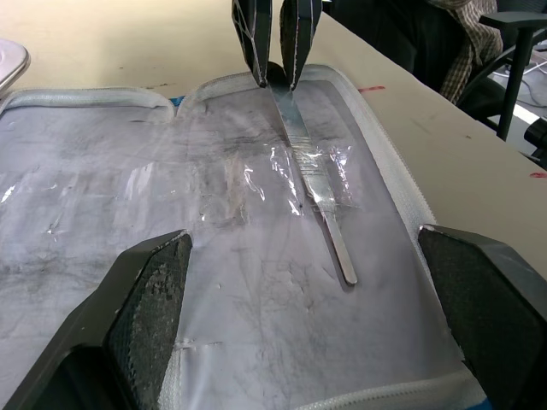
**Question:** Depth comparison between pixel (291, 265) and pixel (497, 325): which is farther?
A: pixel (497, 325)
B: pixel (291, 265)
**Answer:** B

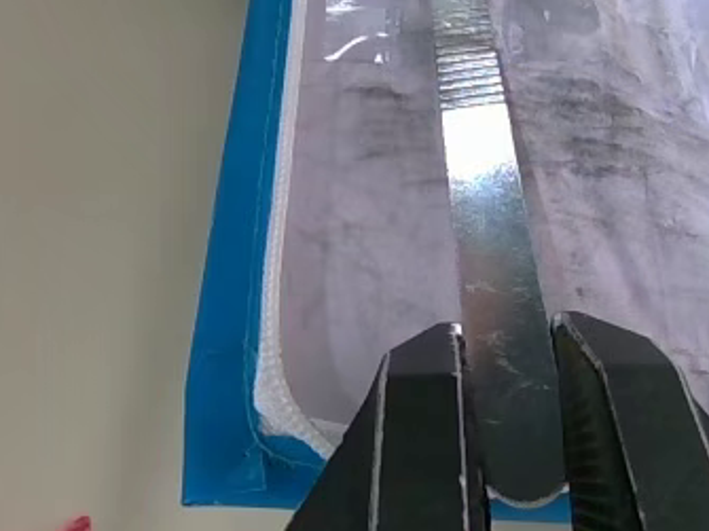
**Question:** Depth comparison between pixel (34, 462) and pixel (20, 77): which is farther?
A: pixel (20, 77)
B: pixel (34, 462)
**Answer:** A

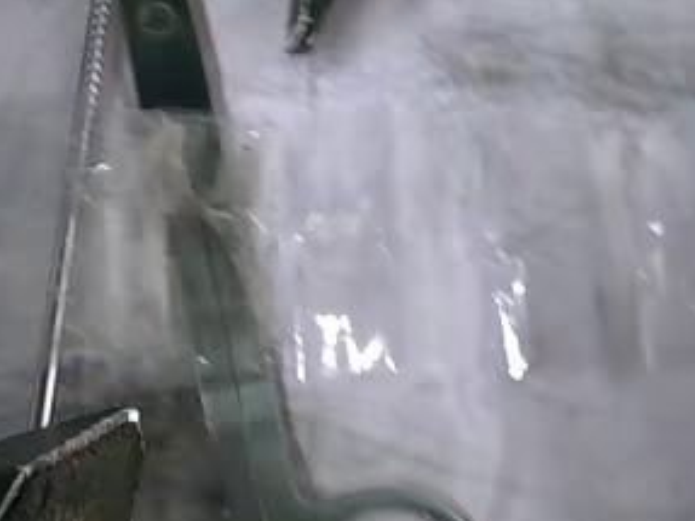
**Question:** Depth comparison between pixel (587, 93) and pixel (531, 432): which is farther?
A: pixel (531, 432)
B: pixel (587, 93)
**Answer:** B

